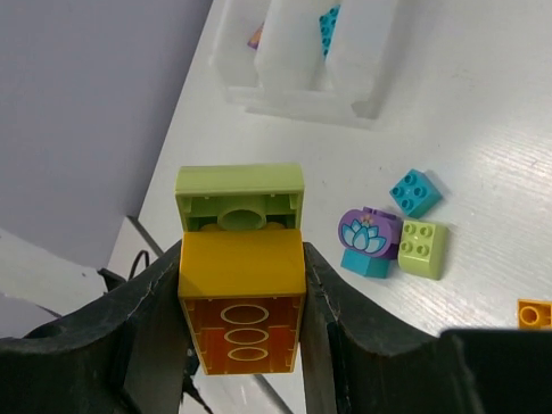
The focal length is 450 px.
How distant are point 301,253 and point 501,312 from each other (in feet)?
0.949

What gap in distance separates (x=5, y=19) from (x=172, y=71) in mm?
285

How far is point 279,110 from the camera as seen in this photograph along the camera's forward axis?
22.99 inches

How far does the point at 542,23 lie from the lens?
35.7 centimetres

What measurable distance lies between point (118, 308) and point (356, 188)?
15.98 inches

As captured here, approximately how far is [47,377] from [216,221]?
0.257 feet

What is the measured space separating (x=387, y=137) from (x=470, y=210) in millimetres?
117

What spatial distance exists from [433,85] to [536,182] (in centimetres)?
13.5

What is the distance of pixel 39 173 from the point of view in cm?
77.9

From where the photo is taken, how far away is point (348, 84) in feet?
1.453

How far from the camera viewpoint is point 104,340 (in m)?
0.068

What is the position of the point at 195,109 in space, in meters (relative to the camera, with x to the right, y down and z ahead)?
(-0.141, -0.170, 0.770)

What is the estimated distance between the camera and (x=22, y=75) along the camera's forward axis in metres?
0.705

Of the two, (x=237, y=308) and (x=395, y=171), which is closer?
(x=237, y=308)

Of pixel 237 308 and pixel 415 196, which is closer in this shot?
pixel 237 308

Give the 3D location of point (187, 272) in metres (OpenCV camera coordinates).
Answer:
(-0.024, 0.018, 0.120)

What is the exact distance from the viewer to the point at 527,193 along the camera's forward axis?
13.67 inches

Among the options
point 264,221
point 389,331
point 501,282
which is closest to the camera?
point 389,331

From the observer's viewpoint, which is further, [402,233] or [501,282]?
[402,233]

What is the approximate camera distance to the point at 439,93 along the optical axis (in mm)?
417

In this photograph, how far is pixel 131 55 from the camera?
0.789 meters

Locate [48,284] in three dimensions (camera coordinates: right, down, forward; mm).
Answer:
(-274, 94, 529)

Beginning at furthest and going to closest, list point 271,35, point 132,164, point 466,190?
point 132,164, point 271,35, point 466,190
